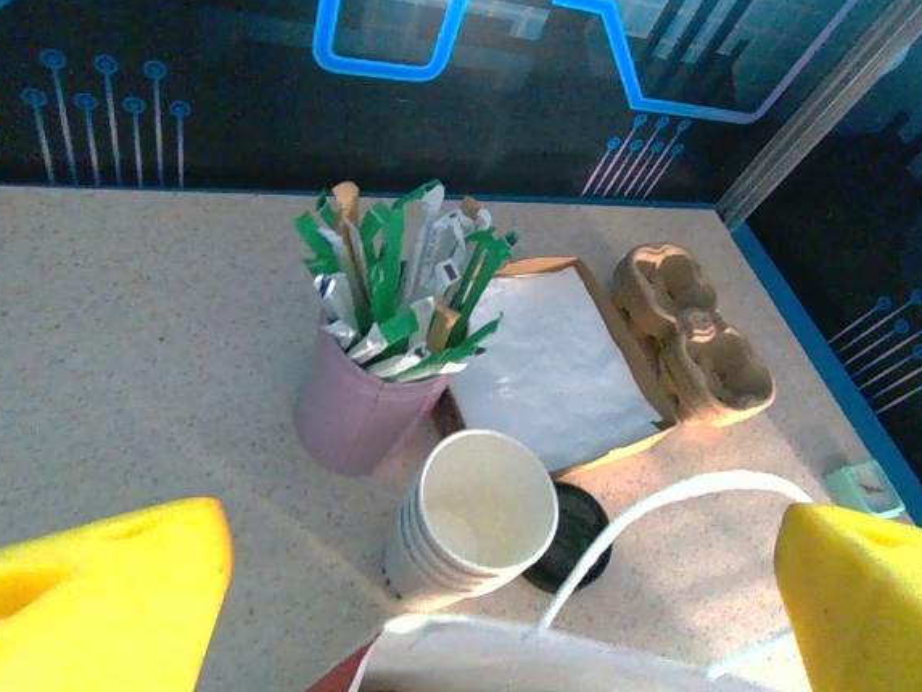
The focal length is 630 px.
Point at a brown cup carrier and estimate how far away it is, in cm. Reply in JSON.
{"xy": [670, 277], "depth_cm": 73.4}
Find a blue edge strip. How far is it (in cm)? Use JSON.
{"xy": [863, 417], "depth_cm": 80.3}
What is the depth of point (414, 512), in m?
0.37
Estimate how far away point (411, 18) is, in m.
0.58
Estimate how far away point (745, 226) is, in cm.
98.2
